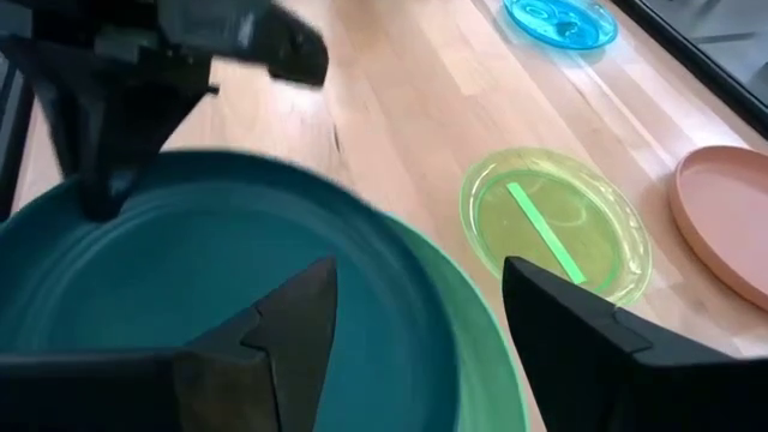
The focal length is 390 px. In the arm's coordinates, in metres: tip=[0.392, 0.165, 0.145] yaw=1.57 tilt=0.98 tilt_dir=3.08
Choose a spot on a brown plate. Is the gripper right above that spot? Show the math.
Brown plate: at (718, 191)
Spot straight below the gripper: (378, 393)
Error right in the image ≈ 0.333 m
Error up in the image ≈ 0.194 m
Image right, in the arm's axes = (cos(yaw), sin(yaw)) = (cos(1.57), sin(1.57)) = (0.001, 1.000)
Image up, in the arm's axes = (-sin(yaw), cos(yaw)) = (-1.000, 0.001)
Move = error right × image right + error up × image up = 0.333 × (0.001, 1.000) + 0.194 × (-1.000, 0.001) = (-0.194, 0.333) m
New position = tip + move = (0.392, 0.165) + (-0.194, 0.333) = (0.198, 0.498) m
Length of the move = √((-0.194)² + 0.333²) = 0.385 m
Lined up (within 0.02 m)? 0.385 ≥ 0.02, so no
